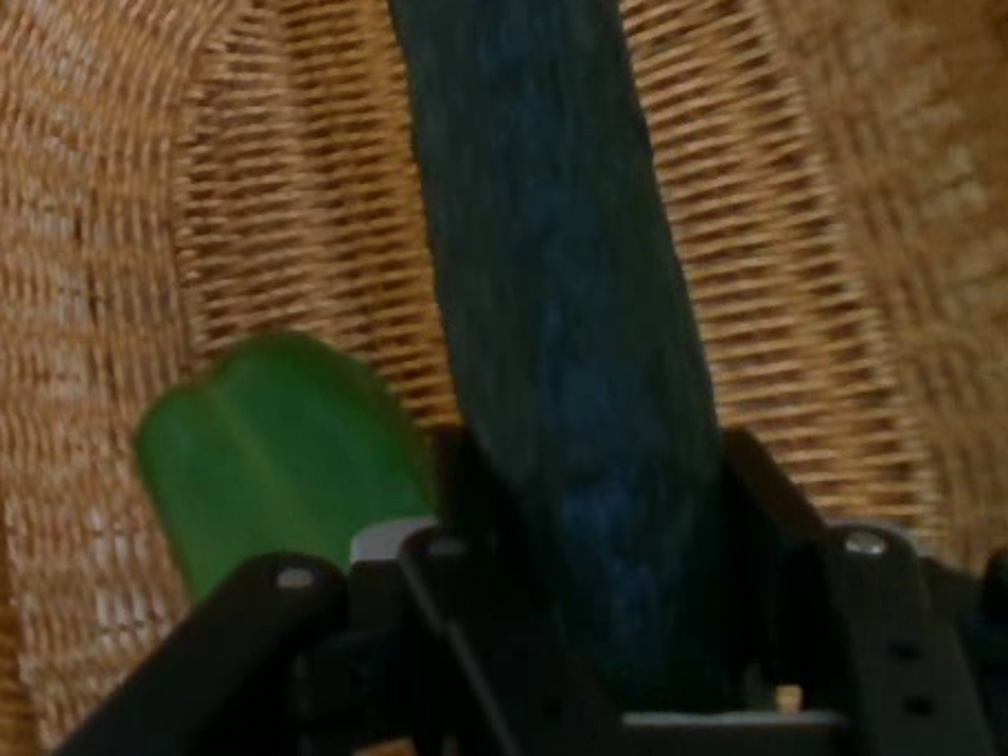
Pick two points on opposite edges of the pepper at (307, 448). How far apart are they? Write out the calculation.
Real span ≈ 6.1 cm
Endpoints: (158, 511), (401, 409)
Apparent span = √((401 - 158)² + (511 - 409)²) = 264 px
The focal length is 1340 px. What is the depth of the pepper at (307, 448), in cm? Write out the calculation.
Distance = focal length · real span / apparent span = 1340 · 6.1 / 264 = 31.0 cm
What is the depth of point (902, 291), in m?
0.325
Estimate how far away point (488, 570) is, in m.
0.129
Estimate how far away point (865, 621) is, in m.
0.117
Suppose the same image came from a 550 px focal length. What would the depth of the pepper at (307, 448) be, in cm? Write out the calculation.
Distance = focal length · real span / apparent span = 550 · 6.1 / 264 = 12.7 cm
